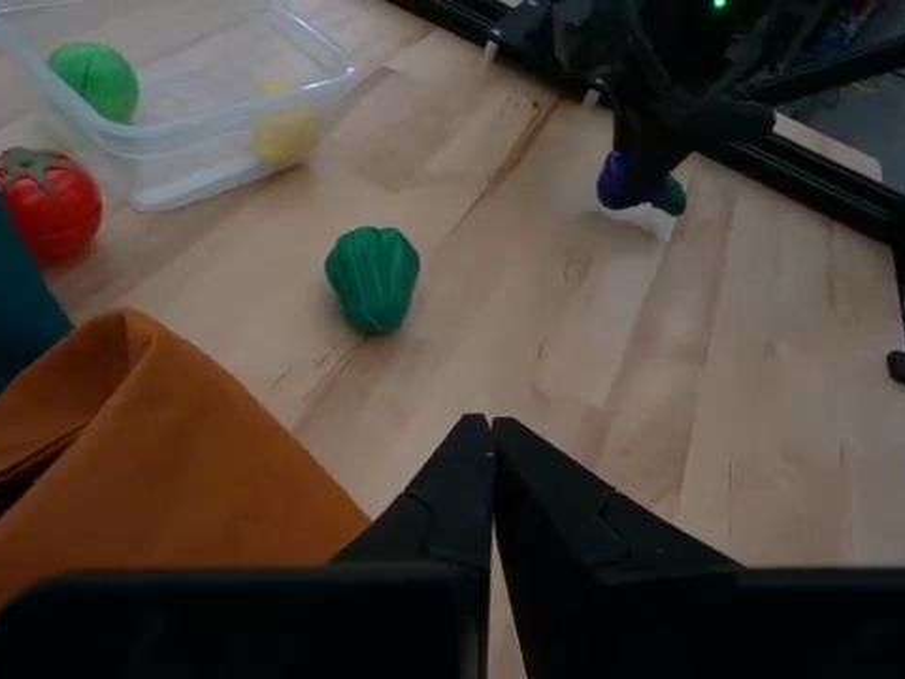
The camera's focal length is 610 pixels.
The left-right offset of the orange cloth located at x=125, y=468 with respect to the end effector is 0.10 metres left.
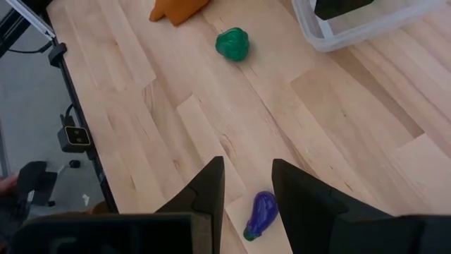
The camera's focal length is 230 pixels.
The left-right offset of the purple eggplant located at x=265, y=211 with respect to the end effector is 0.04 metres right.
